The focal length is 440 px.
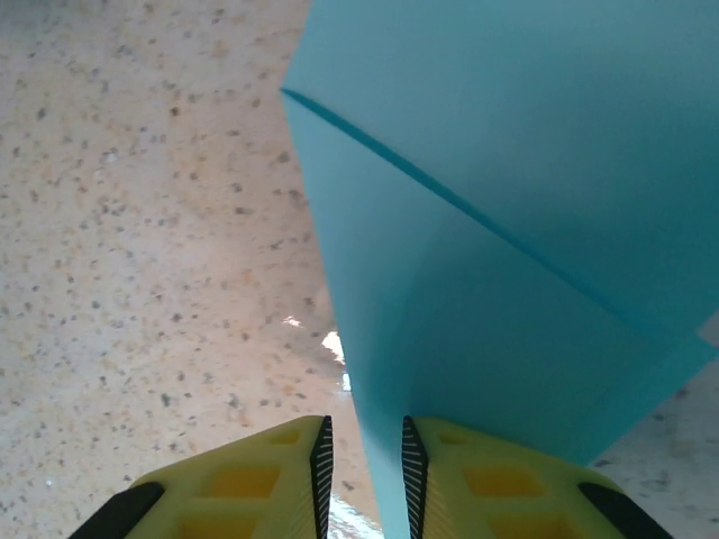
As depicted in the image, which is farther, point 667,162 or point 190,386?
point 190,386

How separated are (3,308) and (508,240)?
181 mm

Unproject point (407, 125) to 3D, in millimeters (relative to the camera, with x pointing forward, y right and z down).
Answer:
(91, 10, -31)

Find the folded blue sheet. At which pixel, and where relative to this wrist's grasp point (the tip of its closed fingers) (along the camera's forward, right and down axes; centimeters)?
(506, 225), offset (-0.7, 2.7, -4.4)

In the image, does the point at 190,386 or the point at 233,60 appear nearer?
the point at 233,60

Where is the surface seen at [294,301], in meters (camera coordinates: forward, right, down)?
(0.112, -0.017, 0.007)

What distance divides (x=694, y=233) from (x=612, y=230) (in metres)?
0.012

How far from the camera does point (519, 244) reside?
0.281 ft

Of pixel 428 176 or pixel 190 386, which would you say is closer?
pixel 428 176

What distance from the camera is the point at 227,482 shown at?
0.069 meters

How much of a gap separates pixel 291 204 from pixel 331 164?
0.049ft

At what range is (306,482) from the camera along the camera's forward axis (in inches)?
2.52

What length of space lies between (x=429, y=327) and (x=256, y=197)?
0.176 ft

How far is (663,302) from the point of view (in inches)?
3.05

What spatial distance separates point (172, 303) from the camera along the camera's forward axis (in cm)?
12.9

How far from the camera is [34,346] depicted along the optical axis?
160mm

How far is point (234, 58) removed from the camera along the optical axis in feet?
0.348

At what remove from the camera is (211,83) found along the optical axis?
0.110 m
